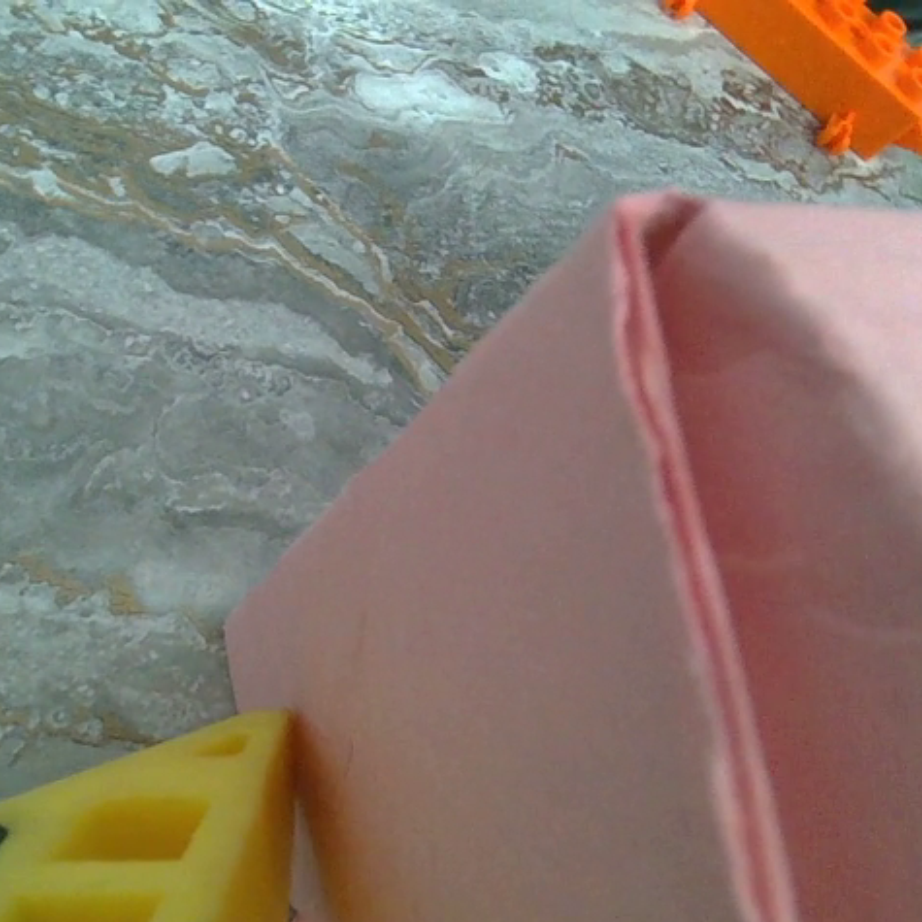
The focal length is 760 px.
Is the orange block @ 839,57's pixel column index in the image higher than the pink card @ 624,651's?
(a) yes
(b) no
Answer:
a
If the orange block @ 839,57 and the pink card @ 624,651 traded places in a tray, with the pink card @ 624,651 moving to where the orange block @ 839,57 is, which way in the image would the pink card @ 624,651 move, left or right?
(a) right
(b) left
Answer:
a
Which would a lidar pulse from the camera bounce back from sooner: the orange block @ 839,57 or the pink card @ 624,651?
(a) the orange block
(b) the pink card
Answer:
b
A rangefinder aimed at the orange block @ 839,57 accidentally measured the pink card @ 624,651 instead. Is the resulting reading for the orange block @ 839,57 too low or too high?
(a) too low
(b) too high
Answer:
a
